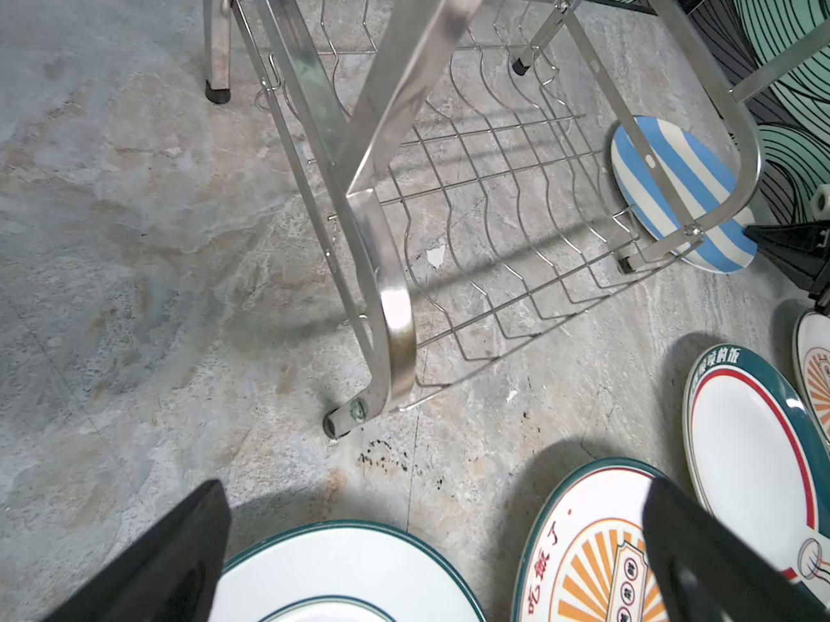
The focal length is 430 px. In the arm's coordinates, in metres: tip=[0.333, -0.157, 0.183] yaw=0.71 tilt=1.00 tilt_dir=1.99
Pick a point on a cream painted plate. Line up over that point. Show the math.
Cream painted plate: pixel (336, 570)
Spot straight below the gripper: (303, 492)
Error right in the image ≈ 0.019 m
Error up in the image ≈ -0.033 m
Image right, in the arm's axes = (cos(yaw), sin(yaw)) = (cos(0.71), sin(0.71)) = (0.758, 0.652)
Image up, in the arm's axes = (-sin(yaw), cos(yaw)) = (-0.652, 0.758)
Move = error right × image right + error up × image up = 0.019 × (0.758, 0.652) + (-0.033) × (-0.652, 0.758) = (0.036, -0.013) m
Target = tip + move = (0.333, -0.157) + (0.036, -0.013) = (0.369, -0.170) m
Length of the move = √(0.036² + (-0.013)²) = 0.038 m
Lined up already (within 0.02 m)? 0.038 ≥ 0.02, so no
